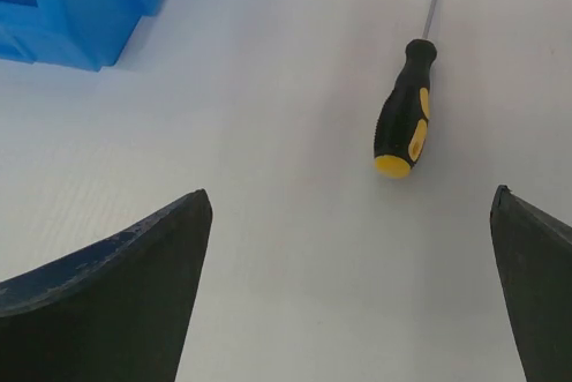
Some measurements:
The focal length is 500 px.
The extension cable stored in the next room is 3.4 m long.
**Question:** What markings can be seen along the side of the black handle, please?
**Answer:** Yellow rounded patches

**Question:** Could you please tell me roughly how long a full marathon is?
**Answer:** About 42.2 kilometres

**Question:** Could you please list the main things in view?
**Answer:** A screwdriver, a blue object, two dark gripper fingers and a pale surface

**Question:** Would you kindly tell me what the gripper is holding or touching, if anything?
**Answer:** The gripper doesn't appear to be holding or touching anything.

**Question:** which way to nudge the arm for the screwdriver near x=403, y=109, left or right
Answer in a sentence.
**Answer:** Relative to the end effector, the screwdriver near x=403, y=109 falls on the right.

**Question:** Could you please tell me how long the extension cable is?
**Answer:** 3.4 m

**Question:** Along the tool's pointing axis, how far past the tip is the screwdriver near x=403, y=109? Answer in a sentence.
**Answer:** The gripper's remaining advance to be level with the screwdriver near x=403, y=109 is 9 cm.

